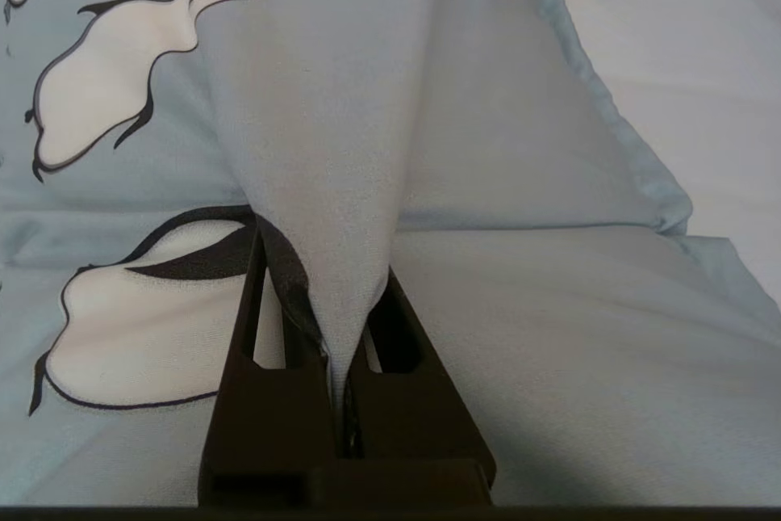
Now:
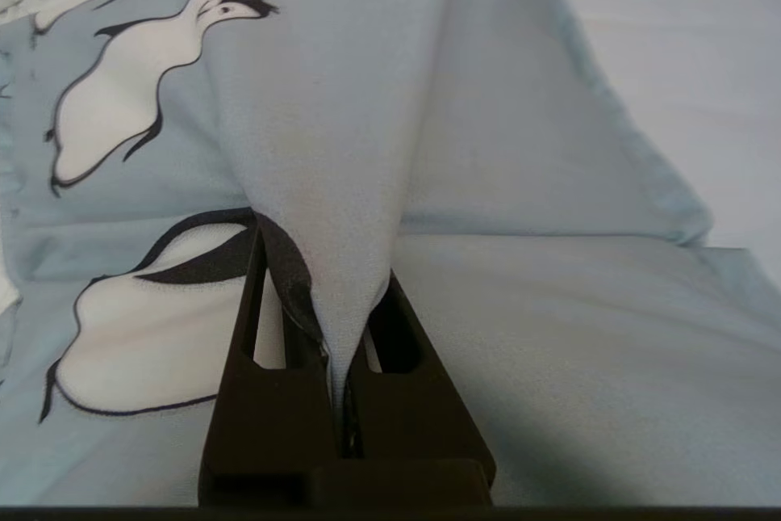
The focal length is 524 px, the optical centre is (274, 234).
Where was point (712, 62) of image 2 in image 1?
out of view
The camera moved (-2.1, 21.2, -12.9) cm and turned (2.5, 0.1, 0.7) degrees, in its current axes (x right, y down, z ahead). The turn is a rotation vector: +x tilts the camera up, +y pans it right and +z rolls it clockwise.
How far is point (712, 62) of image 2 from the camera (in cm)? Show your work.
Same point in image 1: out of view, so can't triangulate
Estimated depth: about 53.8 cm
